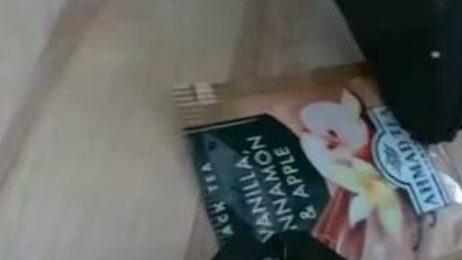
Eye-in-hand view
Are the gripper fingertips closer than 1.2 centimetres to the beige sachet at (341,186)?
No
